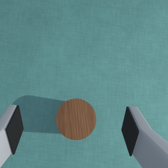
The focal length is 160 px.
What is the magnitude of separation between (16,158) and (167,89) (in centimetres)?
27.0

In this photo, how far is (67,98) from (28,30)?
0.133 m

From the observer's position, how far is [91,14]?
296 millimetres

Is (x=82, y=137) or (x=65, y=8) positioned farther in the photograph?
(x=65, y=8)

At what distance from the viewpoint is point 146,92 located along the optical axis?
0.284m

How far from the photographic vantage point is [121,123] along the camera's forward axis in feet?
0.875

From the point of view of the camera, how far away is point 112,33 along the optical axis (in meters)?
0.295

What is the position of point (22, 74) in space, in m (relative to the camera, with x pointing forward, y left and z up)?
(0.254, 0.098, 0.015)

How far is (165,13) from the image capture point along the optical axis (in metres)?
0.323

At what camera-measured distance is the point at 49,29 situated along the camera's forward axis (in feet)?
0.908

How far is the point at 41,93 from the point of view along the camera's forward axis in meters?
0.253

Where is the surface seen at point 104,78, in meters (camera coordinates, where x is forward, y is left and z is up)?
(0.276, -0.035, 0.010)

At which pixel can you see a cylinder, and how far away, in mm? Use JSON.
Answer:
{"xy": [75, 119], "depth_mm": 196}

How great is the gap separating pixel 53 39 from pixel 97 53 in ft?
0.263

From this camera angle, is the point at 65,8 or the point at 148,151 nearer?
the point at 148,151

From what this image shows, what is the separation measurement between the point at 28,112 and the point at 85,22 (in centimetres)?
18.3

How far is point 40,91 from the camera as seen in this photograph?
25.4cm
